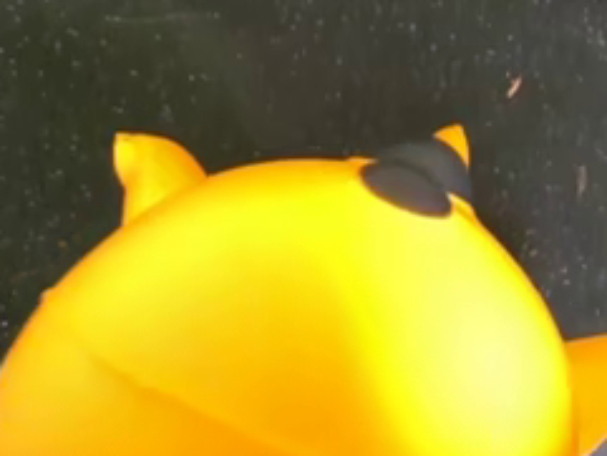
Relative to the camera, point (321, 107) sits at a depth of 20.2 cm.
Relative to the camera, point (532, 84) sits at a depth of 19.4 cm.
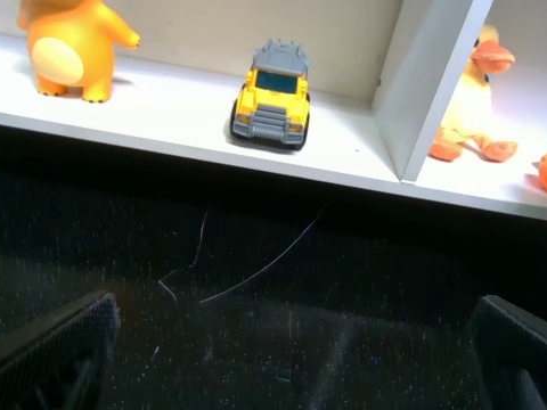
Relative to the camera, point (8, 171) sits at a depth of 38.4 cm.
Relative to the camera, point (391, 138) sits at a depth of 33.9 cm.
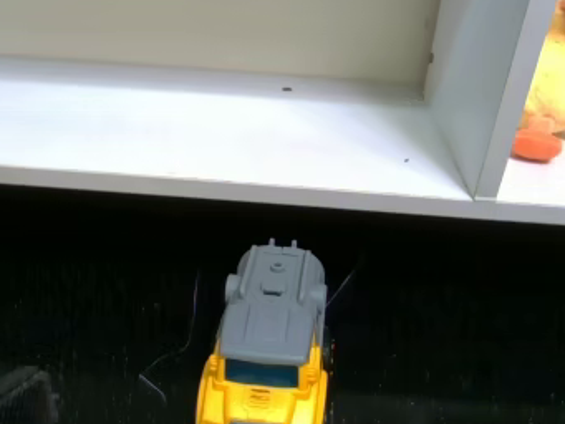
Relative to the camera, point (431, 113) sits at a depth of 39.7 cm.
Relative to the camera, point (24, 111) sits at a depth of 36.7 cm.
